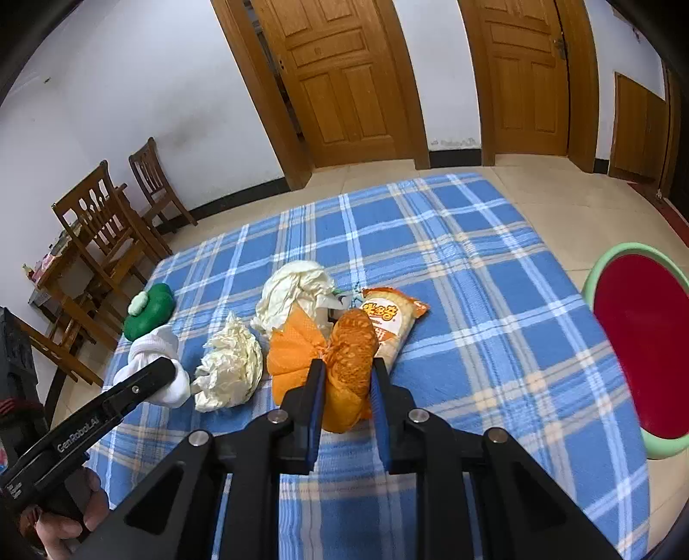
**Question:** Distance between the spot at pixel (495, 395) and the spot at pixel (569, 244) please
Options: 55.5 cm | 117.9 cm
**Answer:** 117.9 cm

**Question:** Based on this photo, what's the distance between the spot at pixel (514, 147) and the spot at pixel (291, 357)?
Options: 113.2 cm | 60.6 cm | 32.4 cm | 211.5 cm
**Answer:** 211.5 cm

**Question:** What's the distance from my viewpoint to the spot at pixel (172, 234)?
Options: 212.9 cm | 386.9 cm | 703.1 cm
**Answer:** 212.9 cm

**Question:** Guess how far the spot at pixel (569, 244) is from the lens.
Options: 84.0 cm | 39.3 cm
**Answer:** 84.0 cm

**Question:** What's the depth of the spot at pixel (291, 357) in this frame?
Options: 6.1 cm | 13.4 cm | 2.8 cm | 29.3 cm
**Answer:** 13.4 cm

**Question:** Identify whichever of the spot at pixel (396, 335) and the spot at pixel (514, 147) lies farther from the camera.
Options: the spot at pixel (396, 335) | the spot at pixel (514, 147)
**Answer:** the spot at pixel (514, 147)

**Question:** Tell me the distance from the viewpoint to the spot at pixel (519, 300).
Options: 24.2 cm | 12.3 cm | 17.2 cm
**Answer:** 17.2 cm

